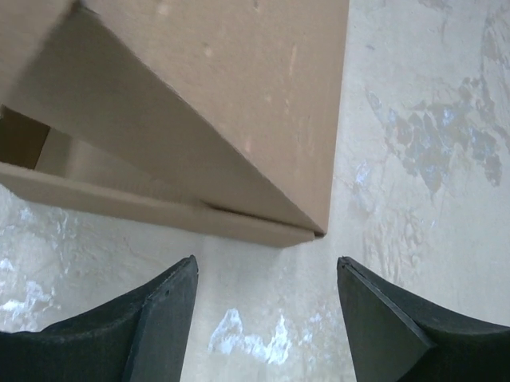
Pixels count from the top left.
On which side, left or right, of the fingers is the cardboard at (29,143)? left
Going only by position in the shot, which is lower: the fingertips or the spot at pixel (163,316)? the spot at pixel (163,316)
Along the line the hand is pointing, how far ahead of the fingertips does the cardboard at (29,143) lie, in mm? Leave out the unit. 88
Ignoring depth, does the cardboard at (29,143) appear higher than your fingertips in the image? yes
